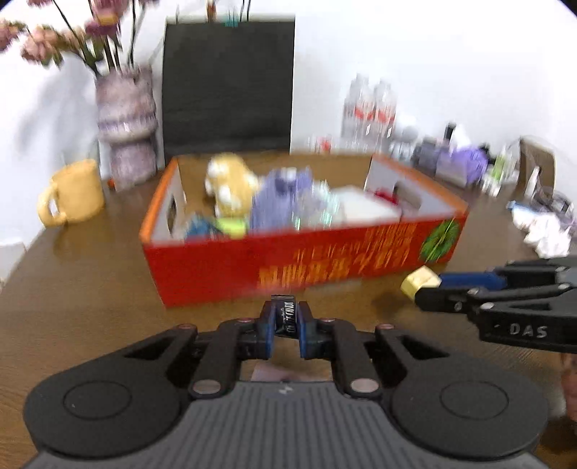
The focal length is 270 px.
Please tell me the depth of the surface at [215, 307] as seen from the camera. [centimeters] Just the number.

22.3

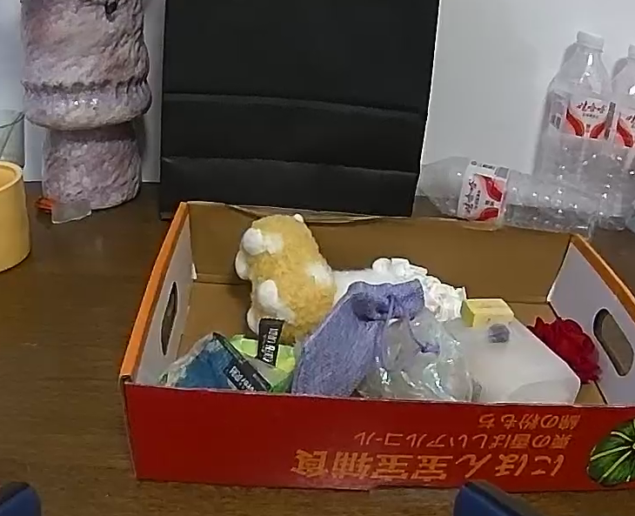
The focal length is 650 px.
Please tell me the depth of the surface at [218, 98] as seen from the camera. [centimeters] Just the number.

59.5

